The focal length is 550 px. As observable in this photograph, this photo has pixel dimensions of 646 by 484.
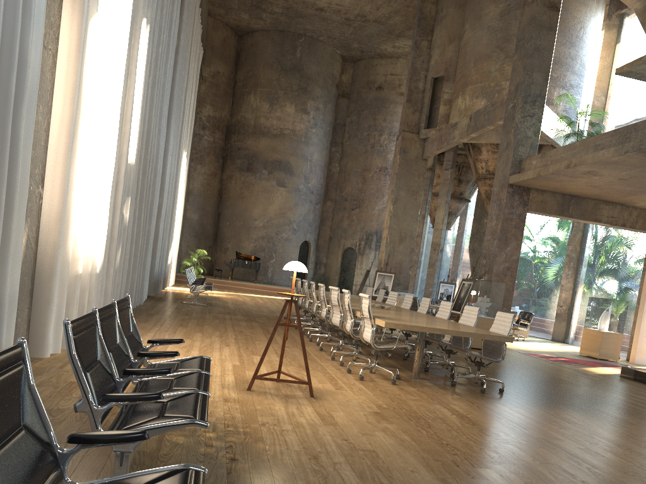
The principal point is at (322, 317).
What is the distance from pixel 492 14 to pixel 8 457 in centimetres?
1831

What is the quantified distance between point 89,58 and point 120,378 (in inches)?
139

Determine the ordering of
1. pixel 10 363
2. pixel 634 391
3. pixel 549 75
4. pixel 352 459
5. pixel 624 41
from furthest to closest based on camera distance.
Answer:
pixel 624 41 → pixel 549 75 → pixel 634 391 → pixel 352 459 → pixel 10 363

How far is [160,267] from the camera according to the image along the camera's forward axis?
14515mm

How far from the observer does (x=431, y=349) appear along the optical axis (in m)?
11.0

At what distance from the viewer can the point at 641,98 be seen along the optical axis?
74.5 feet

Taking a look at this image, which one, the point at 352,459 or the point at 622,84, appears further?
the point at 622,84

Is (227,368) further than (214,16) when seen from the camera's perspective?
No

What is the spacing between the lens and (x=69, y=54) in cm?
488

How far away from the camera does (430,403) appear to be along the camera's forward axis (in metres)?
5.87

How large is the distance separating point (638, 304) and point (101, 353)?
15.0m

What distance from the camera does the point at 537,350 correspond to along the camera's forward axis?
14247 millimetres

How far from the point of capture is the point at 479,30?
16611 mm

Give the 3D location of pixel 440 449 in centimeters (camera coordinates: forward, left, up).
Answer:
(423, -90, -101)

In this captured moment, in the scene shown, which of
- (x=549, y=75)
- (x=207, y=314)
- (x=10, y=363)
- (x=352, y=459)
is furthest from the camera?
(x=549, y=75)

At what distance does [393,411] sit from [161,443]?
8.00 ft

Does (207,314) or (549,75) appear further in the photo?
(549,75)

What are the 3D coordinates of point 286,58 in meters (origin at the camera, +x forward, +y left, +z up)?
(24.65, 1.61, 11.51)

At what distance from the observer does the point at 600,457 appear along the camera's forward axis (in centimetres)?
464

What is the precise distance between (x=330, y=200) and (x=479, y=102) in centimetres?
1196

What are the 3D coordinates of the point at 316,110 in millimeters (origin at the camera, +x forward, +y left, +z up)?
(25446, 304, 9478)

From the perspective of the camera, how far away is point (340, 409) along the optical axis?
16.6 feet

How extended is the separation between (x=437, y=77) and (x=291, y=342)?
51.2 ft
